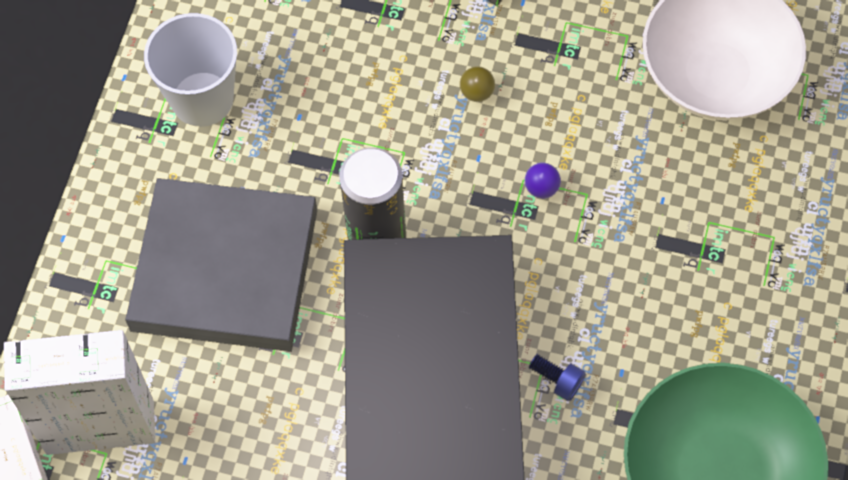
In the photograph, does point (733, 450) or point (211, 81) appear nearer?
point (733, 450)

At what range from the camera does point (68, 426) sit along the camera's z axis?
1562 millimetres

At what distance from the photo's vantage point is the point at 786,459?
5.242 ft

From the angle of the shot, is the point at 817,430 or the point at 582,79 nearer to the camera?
the point at 817,430

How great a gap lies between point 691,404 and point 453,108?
14.17 inches

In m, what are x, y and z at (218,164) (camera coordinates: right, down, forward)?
(-0.189, -0.070, 1.735)

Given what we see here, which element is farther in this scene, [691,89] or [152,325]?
[691,89]

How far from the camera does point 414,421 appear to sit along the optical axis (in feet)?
5.13

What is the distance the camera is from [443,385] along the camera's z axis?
157.6cm

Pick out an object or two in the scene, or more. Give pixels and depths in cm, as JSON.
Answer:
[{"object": "ball", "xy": [542, 180], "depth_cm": 168.7}, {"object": "can", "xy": [373, 195], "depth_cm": 157.0}]

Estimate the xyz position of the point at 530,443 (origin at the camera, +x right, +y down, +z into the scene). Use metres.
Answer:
(0.091, 0.175, 1.618)

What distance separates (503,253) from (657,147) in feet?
0.68

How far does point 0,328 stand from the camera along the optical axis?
7.632ft

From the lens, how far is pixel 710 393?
1.62 meters

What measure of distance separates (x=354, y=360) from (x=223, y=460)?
146 millimetres

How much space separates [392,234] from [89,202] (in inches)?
11.48

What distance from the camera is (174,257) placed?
1664 mm

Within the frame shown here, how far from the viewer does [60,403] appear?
151.2cm
